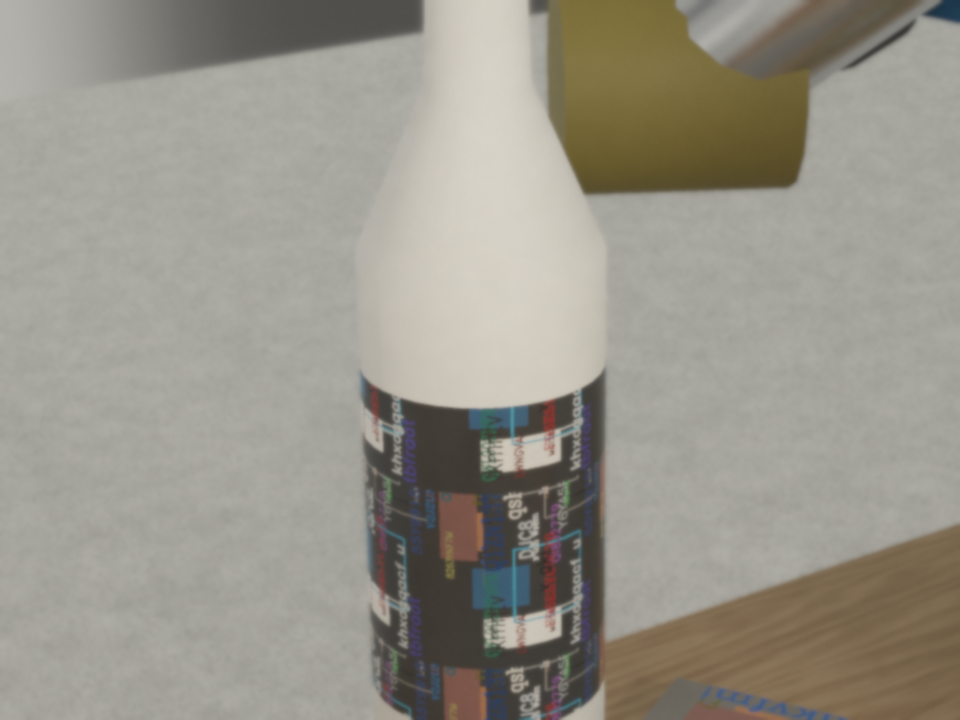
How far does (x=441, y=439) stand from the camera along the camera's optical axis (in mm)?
632

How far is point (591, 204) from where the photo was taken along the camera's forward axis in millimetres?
4097

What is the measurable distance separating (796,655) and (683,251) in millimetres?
3078

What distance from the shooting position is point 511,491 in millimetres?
637

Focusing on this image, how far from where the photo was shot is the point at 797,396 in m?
3.228

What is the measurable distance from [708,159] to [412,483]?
20.9 cm

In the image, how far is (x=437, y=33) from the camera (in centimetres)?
61.2

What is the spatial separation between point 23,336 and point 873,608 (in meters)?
2.840

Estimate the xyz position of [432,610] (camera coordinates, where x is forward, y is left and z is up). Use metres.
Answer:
(0.656, 0.014, -0.076)

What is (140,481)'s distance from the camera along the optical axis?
299.2 centimetres

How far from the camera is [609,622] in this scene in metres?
2.601

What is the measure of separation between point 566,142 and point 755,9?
0.082m

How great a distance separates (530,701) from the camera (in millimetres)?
666

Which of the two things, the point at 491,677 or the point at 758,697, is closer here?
the point at 491,677

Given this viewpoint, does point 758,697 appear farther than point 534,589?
Yes

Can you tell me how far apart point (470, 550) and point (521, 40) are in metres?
0.152

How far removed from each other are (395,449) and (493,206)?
0.082 m

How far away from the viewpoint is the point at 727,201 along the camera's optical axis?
4100 mm

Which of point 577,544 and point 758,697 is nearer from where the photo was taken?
point 577,544

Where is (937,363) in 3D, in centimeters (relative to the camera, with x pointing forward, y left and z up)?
(333.8, -71.0, -0.5)

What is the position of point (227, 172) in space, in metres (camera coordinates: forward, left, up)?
(4.328, 0.508, 0.378)
